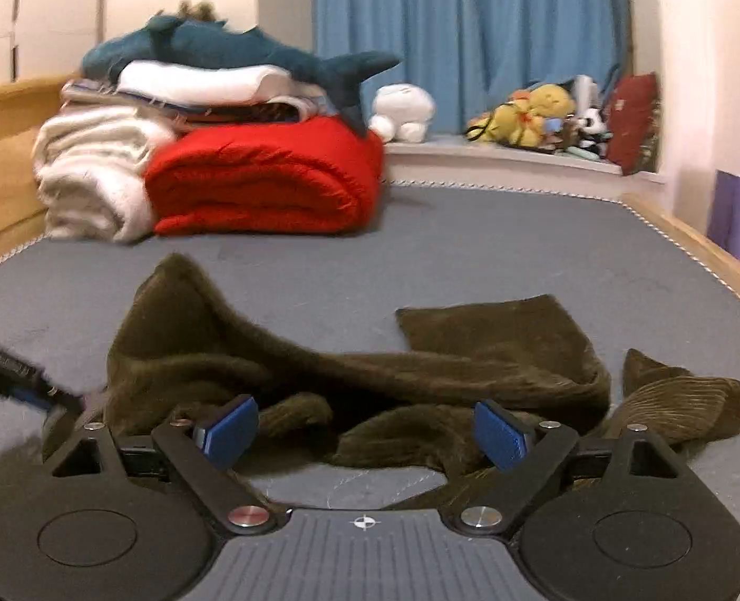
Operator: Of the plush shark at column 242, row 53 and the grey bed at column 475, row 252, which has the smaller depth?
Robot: the grey bed
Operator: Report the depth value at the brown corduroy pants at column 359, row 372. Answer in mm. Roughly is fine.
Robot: approximately 330 mm
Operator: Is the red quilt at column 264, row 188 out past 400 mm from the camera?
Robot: yes
